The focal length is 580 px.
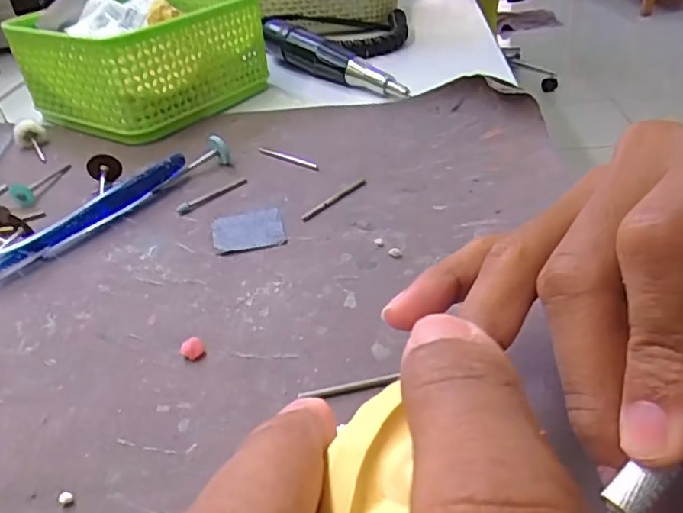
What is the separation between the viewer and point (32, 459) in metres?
0.173

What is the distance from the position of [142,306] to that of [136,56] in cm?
17.7

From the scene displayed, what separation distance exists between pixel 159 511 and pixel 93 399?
53 mm

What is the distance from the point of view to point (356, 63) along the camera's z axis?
0.403 meters

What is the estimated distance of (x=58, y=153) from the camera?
0.363 meters

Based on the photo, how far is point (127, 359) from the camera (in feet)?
0.672

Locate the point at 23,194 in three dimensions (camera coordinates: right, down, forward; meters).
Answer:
(-0.166, -0.032, 0.305)

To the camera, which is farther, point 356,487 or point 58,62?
point 58,62

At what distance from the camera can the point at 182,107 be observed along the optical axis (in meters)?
0.371

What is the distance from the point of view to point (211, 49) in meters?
0.378

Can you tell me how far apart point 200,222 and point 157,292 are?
0.171 ft

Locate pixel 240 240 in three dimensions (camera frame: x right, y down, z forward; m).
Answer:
(-0.045, -0.007, 0.258)

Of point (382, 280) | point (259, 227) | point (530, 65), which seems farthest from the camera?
point (530, 65)

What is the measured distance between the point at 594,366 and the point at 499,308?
25mm

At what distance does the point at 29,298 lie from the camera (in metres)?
0.240

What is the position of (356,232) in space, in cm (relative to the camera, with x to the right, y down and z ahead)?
(0.7, -1.1, 25.7)

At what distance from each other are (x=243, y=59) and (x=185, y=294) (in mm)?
226

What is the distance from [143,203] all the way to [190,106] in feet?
0.346

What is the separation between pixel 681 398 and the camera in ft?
0.356

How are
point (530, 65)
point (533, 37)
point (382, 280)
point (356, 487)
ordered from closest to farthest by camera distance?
point (356, 487)
point (382, 280)
point (530, 65)
point (533, 37)

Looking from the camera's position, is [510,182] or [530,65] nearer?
[510,182]

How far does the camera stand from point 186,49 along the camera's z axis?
14.24 inches

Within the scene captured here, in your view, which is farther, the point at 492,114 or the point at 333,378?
the point at 492,114
